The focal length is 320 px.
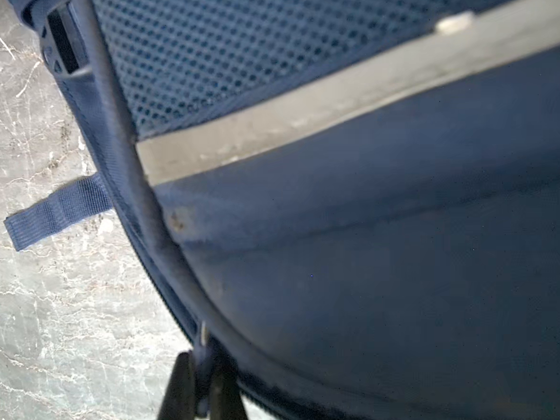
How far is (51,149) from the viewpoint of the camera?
0.602 ft

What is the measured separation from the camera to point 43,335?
0.216 metres

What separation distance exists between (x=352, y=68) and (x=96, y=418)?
0.886 ft

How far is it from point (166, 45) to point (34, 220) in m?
0.202

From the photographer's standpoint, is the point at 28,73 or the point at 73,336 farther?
the point at 73,336

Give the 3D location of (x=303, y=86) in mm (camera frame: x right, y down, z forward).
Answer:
(4, -24, 66)

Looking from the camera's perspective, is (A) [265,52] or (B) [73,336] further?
(B) [73,336]

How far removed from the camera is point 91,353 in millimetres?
208

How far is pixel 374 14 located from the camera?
0.065 meters

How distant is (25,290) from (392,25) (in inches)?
10.92

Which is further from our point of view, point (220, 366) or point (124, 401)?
point (124, 401)

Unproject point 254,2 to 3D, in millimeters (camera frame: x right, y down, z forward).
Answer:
(-6, -42, 68)

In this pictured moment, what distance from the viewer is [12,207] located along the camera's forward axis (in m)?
0.201

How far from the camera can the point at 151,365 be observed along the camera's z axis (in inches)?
7.74

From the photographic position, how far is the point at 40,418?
23.4 cm

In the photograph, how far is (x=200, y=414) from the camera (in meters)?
0.072

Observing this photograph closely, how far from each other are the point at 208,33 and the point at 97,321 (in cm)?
20.3
